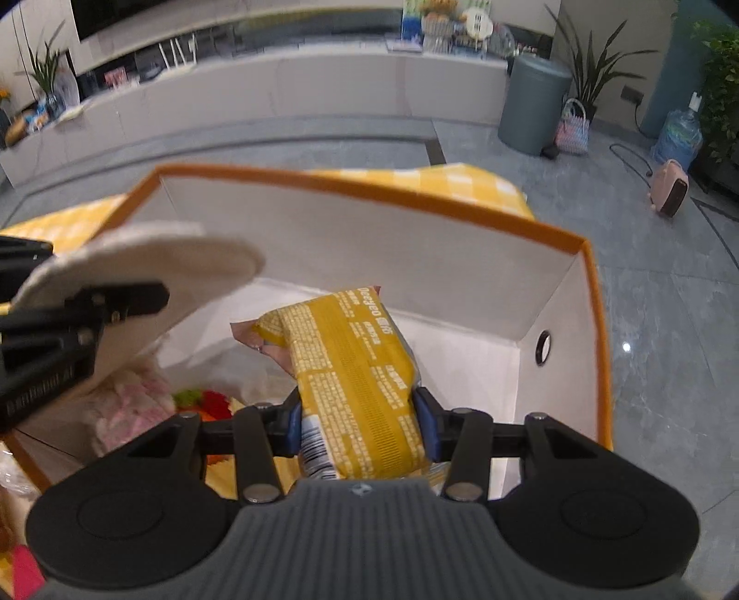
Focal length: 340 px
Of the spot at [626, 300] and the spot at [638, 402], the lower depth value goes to the spot at [638, 402].
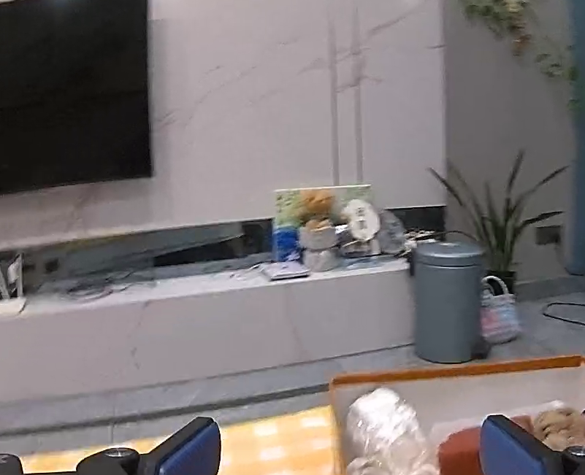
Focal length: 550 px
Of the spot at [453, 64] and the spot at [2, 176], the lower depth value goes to the spot at [2, 176].
